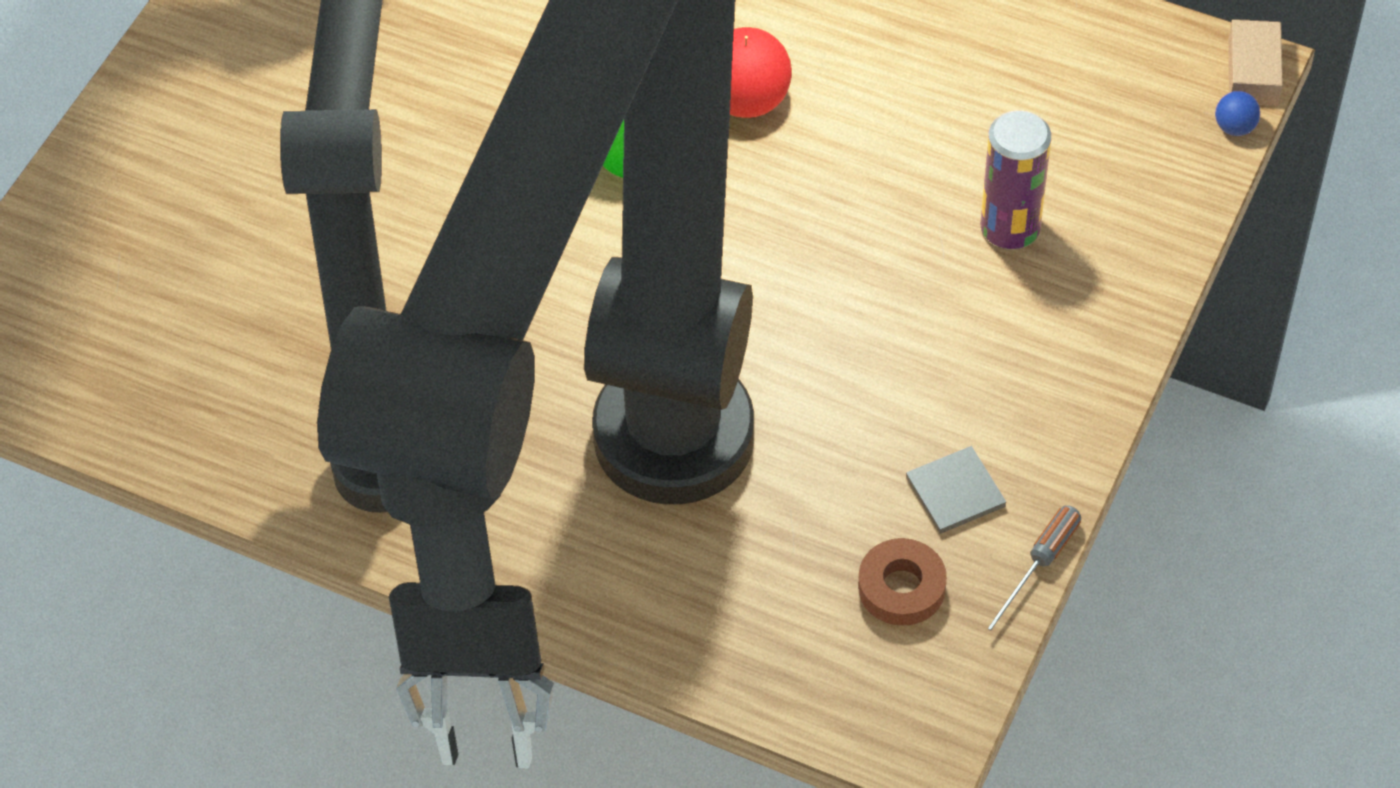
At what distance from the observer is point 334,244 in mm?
2299

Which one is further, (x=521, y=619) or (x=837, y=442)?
(x=837, y=442)

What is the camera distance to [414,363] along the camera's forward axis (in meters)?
1.91

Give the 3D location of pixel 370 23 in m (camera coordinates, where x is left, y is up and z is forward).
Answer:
(0.251, 0.282, 2.325)

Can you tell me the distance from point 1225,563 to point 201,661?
114.4 cm

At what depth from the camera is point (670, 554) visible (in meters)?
2.50

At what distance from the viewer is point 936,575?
2464mm

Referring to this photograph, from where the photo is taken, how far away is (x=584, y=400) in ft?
8.49

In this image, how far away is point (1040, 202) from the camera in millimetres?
2627

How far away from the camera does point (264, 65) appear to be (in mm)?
2805

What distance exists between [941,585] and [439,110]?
2.205 ft

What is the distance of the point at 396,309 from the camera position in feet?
8.68

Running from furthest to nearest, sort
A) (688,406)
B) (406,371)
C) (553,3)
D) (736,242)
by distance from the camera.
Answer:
(736,242)
(688,406)
(553,3)
(406,371)

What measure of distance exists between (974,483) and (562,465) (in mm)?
343

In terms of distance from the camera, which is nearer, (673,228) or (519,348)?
(519,348)

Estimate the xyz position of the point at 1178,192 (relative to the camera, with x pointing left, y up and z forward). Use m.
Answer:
(-0.423, 0.178, 2.702)

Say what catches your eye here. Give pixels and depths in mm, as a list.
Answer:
- box (1256, 60): 2746 mm
- screwdriver (1048, 546): 2476 mm

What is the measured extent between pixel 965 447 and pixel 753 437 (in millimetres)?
178
